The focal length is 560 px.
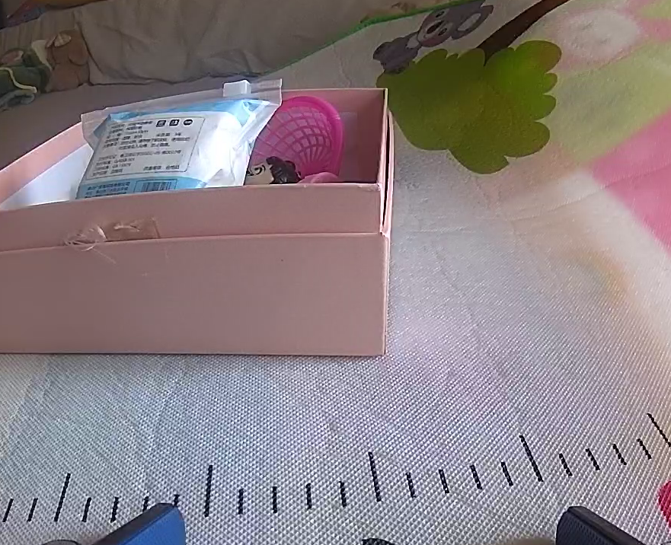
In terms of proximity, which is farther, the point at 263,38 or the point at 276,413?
the point at 263,38

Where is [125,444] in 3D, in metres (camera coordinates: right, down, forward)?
(-0.071, 0.054, 0.173)

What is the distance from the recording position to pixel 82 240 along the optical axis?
0.640 ft

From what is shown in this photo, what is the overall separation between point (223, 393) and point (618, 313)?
0.539 feet

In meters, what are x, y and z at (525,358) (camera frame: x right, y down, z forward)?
(0.071, 0.031, 0.202)

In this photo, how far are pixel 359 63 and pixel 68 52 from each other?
4.159 ft

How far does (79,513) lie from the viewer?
148 millimetres

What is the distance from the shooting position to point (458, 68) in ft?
1.640

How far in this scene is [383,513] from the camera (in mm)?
146

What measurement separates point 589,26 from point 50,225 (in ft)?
1.362

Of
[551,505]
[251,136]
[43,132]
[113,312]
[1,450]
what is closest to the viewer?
[551,505]

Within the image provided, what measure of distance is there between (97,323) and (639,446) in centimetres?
20.2

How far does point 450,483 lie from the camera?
15.4 centimetres

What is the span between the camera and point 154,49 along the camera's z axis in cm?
142.9

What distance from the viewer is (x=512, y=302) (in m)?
0.235

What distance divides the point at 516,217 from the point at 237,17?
1.182m

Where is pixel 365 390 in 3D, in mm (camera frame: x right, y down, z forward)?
(10, 40, 191)

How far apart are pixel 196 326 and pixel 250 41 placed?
1.224 meters

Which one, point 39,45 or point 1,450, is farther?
point 39,45

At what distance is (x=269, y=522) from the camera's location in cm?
14.5

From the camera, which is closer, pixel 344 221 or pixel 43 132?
pixel 344 221

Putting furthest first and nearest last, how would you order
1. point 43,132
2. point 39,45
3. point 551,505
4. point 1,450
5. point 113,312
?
point 39,45 → point 43,132 → point 113,312 → point 1,450 → point 551,505

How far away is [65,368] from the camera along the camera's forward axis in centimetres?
21.1
